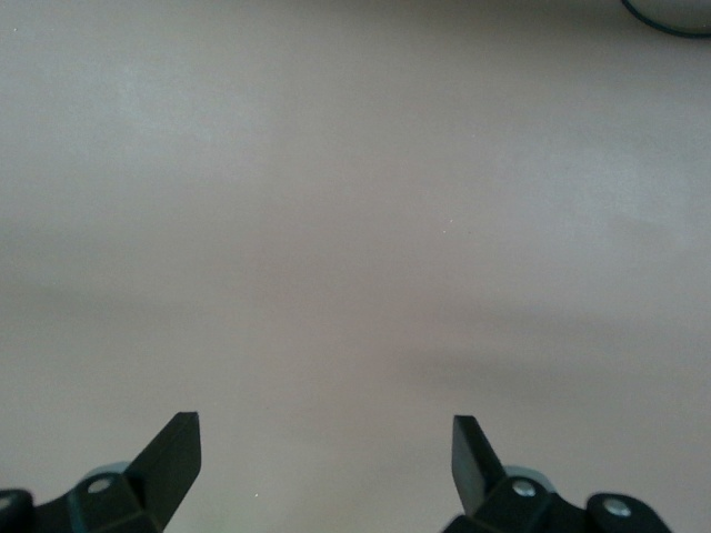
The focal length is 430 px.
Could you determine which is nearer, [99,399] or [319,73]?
[319,73]

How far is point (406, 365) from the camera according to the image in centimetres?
59.4

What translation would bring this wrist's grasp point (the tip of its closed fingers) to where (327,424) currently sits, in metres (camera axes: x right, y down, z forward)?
(-0.033, 0.162, 0.444)

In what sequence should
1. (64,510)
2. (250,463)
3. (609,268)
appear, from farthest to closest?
1. (250,463)
2. (609,268)
3. (64,510)

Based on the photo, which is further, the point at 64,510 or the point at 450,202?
the point at 450,202

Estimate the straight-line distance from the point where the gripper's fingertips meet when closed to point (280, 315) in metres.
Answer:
0.430

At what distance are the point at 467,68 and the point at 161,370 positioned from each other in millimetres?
571

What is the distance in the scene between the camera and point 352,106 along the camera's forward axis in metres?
0.542

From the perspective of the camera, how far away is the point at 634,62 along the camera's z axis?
537 millimetres

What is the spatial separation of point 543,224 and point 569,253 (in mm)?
53

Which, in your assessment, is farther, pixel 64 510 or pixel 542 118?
pixel 542 118

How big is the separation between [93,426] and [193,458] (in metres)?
0.587

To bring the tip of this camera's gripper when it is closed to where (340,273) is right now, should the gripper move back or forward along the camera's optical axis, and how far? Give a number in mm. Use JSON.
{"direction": "forward", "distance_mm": 411}

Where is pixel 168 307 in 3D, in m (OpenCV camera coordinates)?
(-0.258, 0.053, 0.581)

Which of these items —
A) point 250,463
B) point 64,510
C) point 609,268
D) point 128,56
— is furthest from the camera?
point 250,463

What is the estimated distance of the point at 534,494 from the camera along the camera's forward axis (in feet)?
0.330

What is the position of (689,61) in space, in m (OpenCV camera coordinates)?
(0.417, -0.261, 0.538)

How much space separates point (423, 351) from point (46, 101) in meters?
0.585

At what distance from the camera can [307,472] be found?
2.032ft

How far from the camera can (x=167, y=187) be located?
1.825 feet

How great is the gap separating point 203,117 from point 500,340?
0.490 meters

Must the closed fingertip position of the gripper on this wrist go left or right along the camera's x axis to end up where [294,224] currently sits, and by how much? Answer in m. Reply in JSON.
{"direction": "left", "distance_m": 0.072}

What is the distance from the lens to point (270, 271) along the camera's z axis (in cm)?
57.4

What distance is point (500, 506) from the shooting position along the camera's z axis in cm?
9.8

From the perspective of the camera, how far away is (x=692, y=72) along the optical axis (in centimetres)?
54.0

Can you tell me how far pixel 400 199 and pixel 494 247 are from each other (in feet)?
0.463

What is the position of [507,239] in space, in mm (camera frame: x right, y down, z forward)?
(197, -38, 570)
